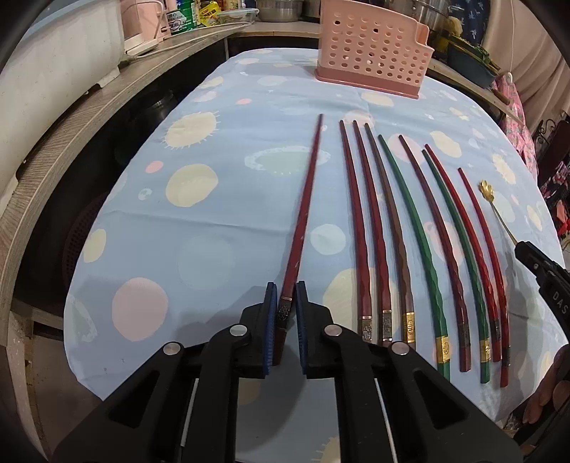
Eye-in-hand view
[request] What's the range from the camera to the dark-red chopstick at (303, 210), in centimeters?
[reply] ~15.8 cm.
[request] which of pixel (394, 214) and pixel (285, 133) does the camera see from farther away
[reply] Pixel (285, 133).
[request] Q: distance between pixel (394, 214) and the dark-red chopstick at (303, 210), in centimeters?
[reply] ~7.2 cm.
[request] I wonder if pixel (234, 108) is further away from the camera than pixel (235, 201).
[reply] Yep.
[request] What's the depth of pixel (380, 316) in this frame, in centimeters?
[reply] ~12.1 cm.
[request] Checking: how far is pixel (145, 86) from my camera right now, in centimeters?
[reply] ~20.3 cm.
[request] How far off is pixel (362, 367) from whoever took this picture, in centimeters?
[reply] ~5.7 cm.
